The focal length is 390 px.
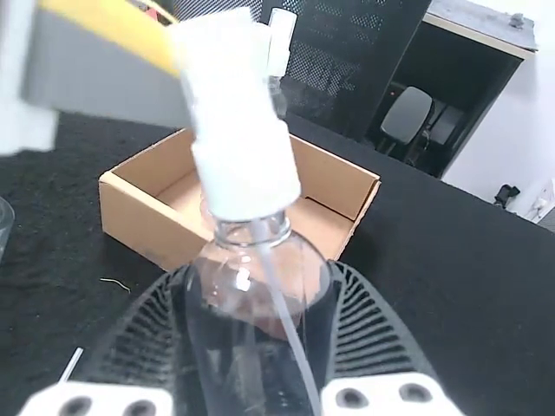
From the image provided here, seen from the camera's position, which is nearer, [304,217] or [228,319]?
[228,319]

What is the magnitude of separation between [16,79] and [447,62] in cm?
140.2

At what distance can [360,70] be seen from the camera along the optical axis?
0.600 meters

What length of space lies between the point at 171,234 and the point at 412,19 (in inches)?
18.06

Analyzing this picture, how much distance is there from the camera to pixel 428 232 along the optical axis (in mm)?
352

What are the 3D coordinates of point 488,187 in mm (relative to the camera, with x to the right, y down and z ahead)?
(777, -58, 1425)

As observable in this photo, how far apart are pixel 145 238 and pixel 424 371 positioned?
0.213 meters

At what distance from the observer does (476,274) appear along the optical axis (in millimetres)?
325

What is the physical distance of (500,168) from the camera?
1.375m

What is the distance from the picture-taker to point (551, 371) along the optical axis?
10.64 inches

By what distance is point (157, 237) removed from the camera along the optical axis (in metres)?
0.257

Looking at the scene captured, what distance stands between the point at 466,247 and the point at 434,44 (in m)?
1.096

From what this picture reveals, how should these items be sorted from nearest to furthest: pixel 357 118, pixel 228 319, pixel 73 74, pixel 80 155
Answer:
pixel 73 74 → pixel 228 319 → pixel 80 155 → pixel 357 118

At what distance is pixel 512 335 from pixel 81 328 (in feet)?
0.954

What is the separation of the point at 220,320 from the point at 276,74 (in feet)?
0.734

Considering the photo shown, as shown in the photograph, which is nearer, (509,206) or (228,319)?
(228,319)

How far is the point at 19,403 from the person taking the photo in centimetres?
19.2

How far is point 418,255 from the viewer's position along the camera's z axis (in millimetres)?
327

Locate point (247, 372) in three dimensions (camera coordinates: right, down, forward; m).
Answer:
(-0.007, 0.044, 0.103)

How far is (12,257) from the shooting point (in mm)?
248

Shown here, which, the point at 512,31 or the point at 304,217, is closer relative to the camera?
the point at 304,217

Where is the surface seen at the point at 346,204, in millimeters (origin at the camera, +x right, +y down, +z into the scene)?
(63, 1, 339)

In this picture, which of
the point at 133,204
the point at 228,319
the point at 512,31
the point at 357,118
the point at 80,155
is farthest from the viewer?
the point at 512,31
